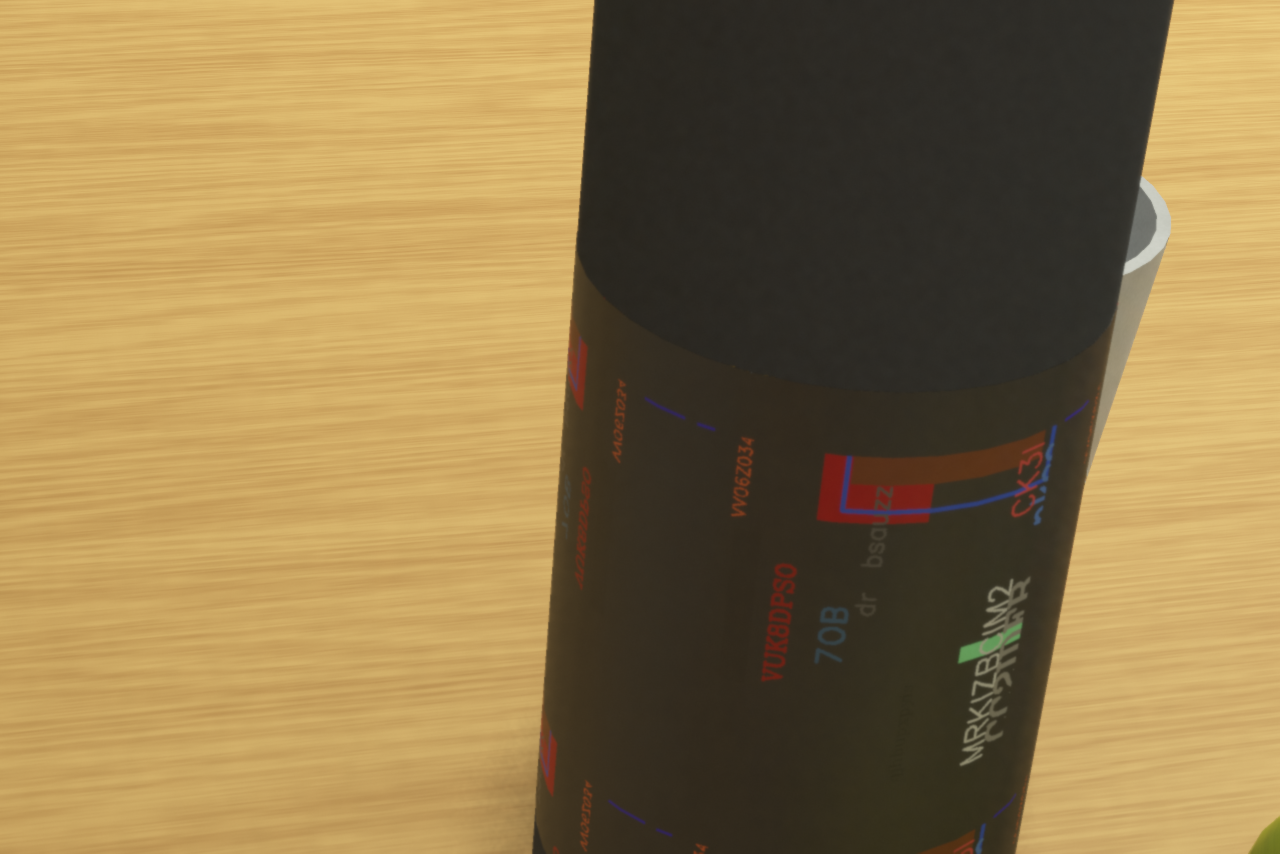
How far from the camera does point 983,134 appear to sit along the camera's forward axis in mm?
385

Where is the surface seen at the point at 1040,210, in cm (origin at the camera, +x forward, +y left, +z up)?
(39.6, -5.8, 3.2)

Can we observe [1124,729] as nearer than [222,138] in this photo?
Yes

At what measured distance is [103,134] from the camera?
32.51 inches

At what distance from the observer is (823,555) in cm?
41.8

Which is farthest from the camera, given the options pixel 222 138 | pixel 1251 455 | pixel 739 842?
pixel 222 138

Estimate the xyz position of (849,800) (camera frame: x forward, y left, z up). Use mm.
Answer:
(443, -34, -61)

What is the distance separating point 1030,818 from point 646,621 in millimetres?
163

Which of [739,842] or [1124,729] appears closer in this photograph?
[739,842]

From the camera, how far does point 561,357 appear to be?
0.727 m

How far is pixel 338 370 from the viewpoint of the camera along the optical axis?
0.712m

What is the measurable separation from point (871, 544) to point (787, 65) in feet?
0.260

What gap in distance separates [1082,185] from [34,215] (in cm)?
44.6

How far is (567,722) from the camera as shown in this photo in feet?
1.526

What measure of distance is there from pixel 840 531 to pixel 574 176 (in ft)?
1.388

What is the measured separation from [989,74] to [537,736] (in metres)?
0.243

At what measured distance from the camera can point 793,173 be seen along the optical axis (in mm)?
389

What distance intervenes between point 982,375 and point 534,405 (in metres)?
0.307

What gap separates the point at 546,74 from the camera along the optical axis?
892mm

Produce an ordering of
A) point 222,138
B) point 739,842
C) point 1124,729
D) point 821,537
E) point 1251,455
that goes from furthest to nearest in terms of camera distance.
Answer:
1. point 222,138
2. point 1251,455
3. point 1124,729
4. point 739,842
5. point 821,537

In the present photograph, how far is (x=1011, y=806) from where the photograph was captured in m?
0.470

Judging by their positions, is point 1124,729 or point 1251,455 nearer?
point 1124,729

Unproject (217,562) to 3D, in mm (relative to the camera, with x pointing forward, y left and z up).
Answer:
(629, 98, -31)
